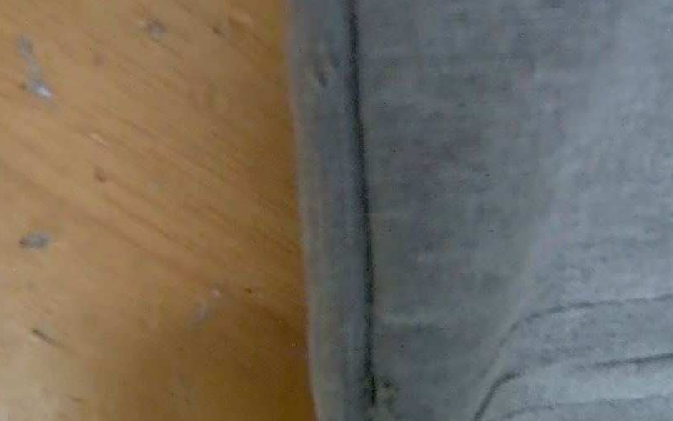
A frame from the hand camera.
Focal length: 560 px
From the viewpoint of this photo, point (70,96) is 4 inches away.
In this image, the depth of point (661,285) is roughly 4 inches.
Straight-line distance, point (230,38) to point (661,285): 3 inches.
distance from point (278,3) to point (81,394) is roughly 3 inches
